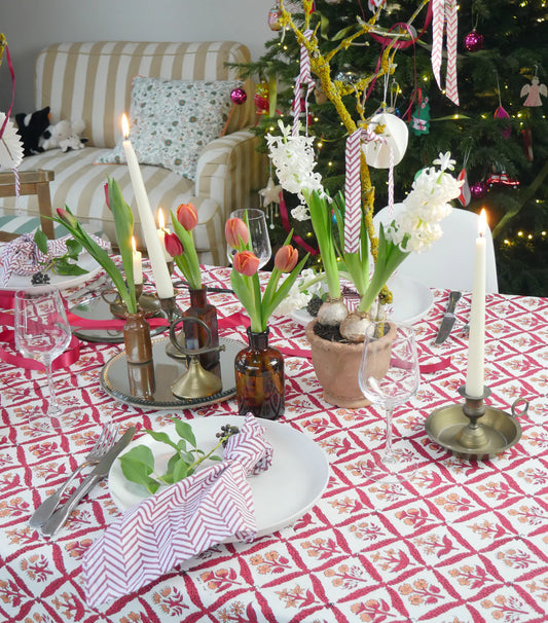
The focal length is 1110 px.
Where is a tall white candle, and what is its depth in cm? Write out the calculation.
Location: (478, 317)
Edge pixels: (474, 397), (482, 210)
Apparent span = √((482 - 474)² + (397 - 210)²) = 187 px
Physical span ≈ 23.1 cm
Depth = focal length · physical span / apparent span = 1110 · 23.1 / 187 = 137.1 cm
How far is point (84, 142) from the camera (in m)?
4.283
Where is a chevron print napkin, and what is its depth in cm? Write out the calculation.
Location: (180, 520)
Edge pixels: (85, 592), (270, 450)
Apparent span = √((270 - 85)² + (592 - 450)²) = 233 px
Physical span ≈ 26.4 cm
Depth = focal length · physical span / apparent span = 1110 · 26.4 / 233 = 125.8 cm
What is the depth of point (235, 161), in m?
3.599
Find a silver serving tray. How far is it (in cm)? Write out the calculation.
Location: (163, 377)
Edge pixels: (101, 383), (233, 371)
Apparent span = √((233 - 101)² + (383 - 371)²) = 133 px
Physical span ≈ 19.4 cm
Depth = focal length · physical span / apparent span = 1110 · 19.4 / 133 = 161.9 cm
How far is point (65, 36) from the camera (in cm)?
464.6
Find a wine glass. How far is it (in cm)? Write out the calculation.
Location: (391, 390)
Edge pixels: (387, 320), (395, 480)
Apparent span = √((395 - 387)² + (480 - 320)²) = 160 px
Physical span ≈ 19.8 cm
Depth = focal length · physical span / apparent span = 1110 · 19.8 / 160 = 137.4 cm
